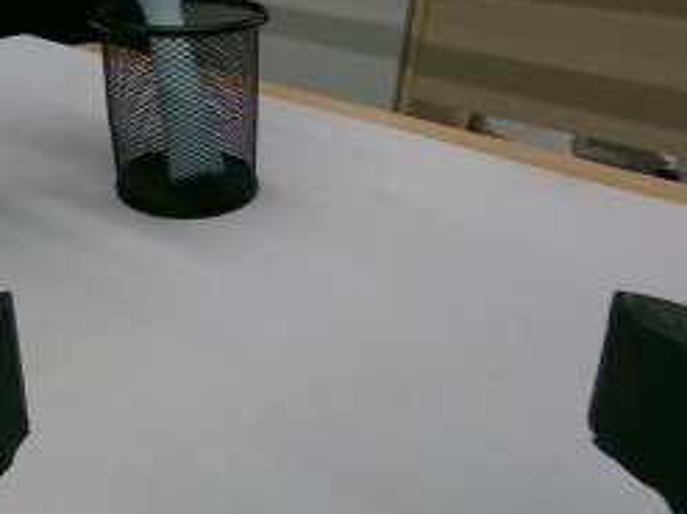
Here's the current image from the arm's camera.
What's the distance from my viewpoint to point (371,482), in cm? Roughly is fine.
19 cm

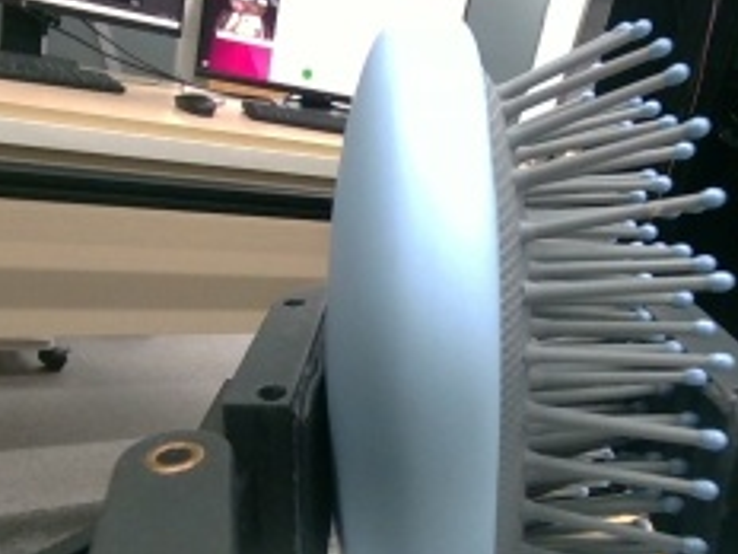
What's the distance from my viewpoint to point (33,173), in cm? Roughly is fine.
87 cm

